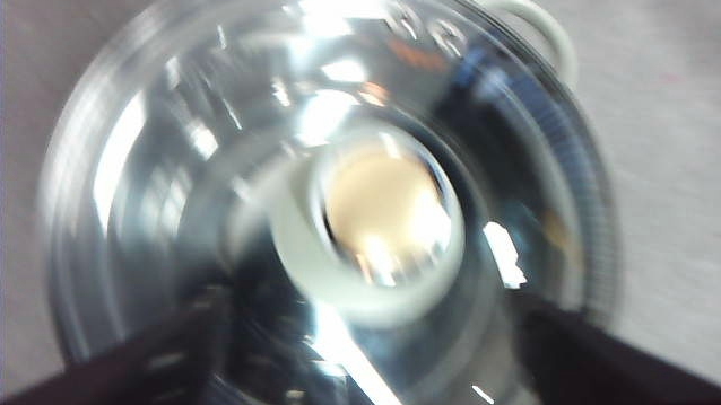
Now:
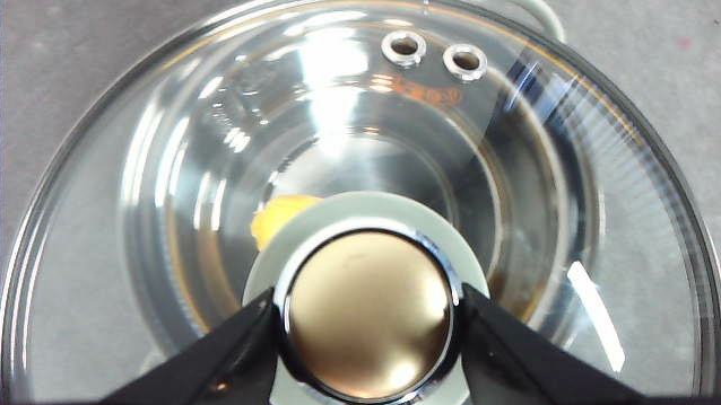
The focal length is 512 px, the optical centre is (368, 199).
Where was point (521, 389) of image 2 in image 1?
on the gripper
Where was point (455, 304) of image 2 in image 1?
moved
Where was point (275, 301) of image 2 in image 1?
moved
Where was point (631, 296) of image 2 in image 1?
hidden
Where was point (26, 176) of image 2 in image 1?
out of view
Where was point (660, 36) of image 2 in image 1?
[649, 71]
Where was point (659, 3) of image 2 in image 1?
[648, 38]
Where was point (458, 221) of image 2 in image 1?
hidden
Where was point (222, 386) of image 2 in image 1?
on the gripper
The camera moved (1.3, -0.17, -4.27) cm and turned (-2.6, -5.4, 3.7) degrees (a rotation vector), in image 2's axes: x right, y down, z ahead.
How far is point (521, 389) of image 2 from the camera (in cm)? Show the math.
Match in image 1: it moves with the camera, so can't triangulate
Estimated depth ≈ 8.7 cm
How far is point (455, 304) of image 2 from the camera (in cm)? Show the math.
Match in image 1: it moved, so can't triangulate
Estimated depth ≈ 11.6 cm
